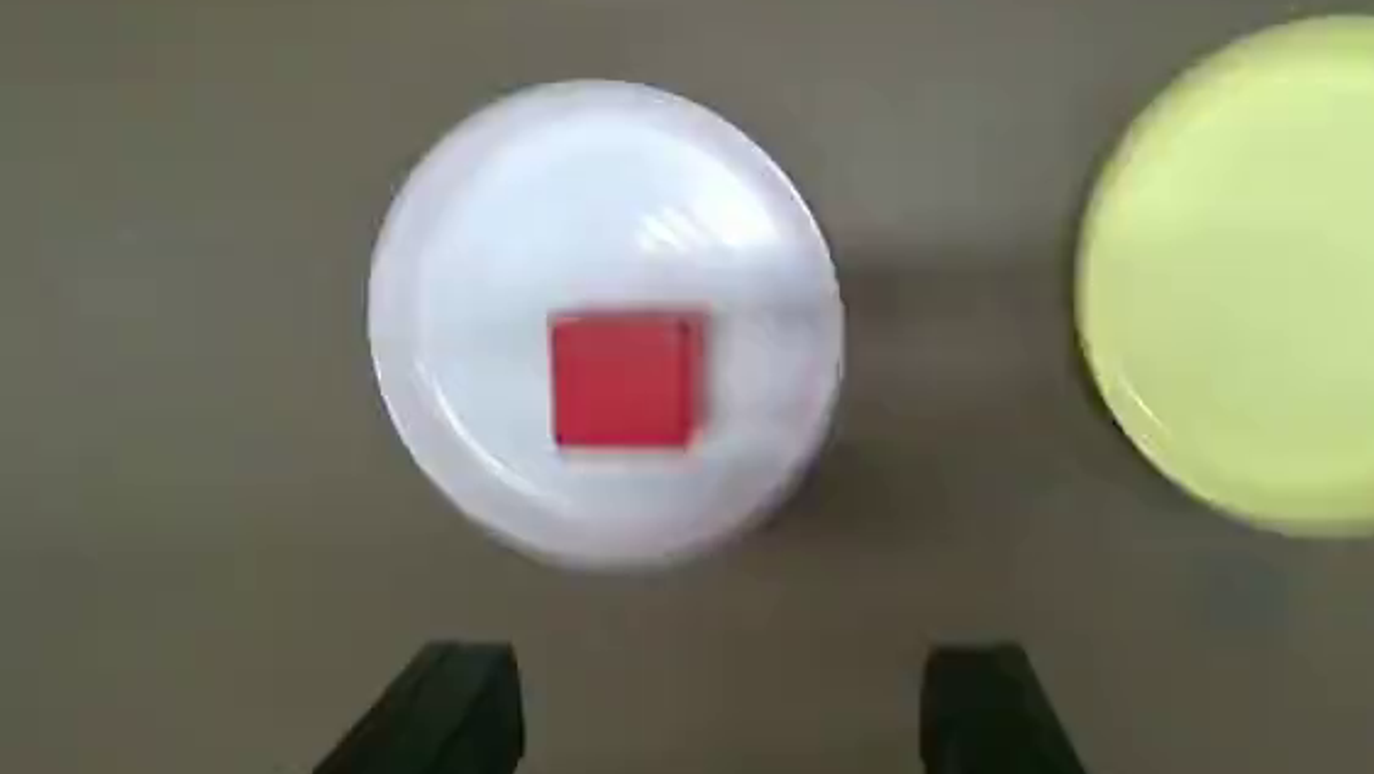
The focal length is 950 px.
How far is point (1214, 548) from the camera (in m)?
0.376
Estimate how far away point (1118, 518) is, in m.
0.376
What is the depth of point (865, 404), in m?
0.376
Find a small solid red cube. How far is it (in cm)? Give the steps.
Pixel: (625, 367)
Edge pixels: (552, 379), (704, 379)
Size in the image = 704 - 552 = 152 px
Actual size ≈ 5.4 cm
Depth = focal length × actual size / size in the image = 950 × 5.4 / 152 = 33.8 cm
